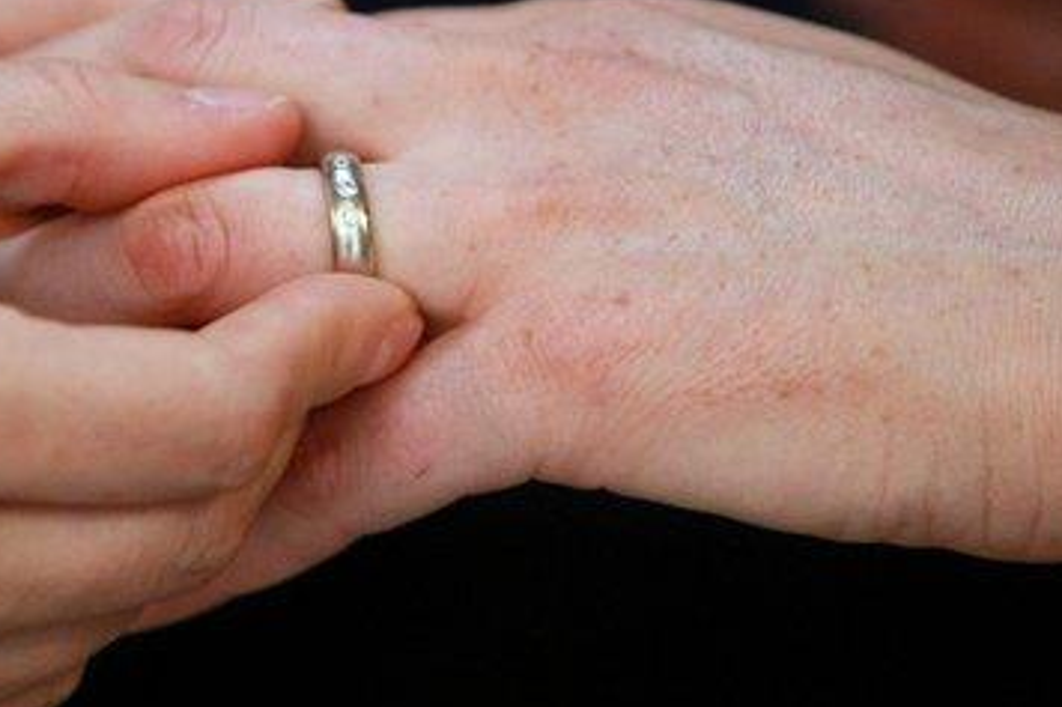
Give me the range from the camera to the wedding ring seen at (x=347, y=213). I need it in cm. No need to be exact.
46 cm
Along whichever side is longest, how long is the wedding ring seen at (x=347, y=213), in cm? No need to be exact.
2 cm
